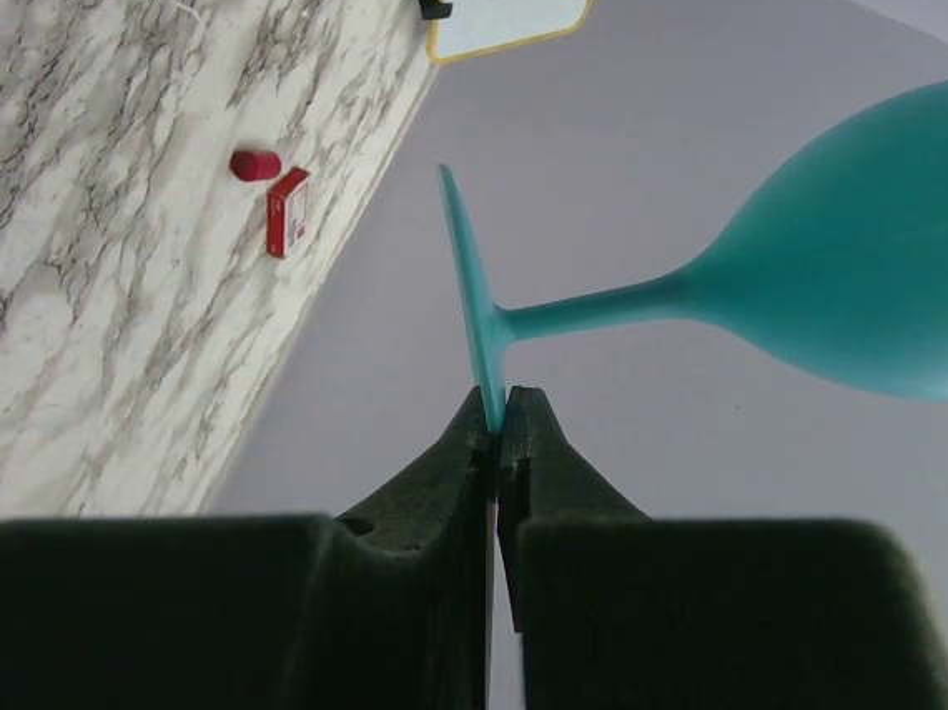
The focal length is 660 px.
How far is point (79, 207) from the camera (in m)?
0.310
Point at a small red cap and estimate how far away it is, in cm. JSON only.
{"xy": [253, 165], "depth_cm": 42.7}
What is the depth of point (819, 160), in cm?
14.6
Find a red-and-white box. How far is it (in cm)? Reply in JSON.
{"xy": [290, 195], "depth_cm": 49.9}
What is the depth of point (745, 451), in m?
0.758
